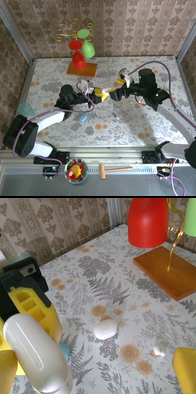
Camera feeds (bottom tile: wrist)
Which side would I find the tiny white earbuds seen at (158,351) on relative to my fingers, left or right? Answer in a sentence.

To line up with the tiny white earbuds seen at (158,351), the gripper must shift right.

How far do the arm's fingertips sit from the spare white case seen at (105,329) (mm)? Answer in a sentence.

Measured at the fingertips, my distance to the spare white case seen at (105,329) is 292 millimetres.

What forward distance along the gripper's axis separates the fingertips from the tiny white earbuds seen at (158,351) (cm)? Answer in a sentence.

Only counting the approach direction, the tiny white earbuds seen at (158,351) is forward of the fingertip plane by 18.4 centimetres.

